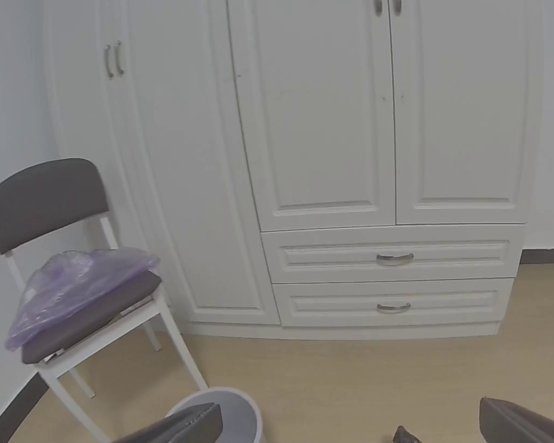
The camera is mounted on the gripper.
how far away is the point at (403,52) from the camera in this shot -> 58.5 cm
How far does the camera sit from the point at (167,216)? -> 94.4 cm
distance camera the point at (259,82) -> 71.4 cm
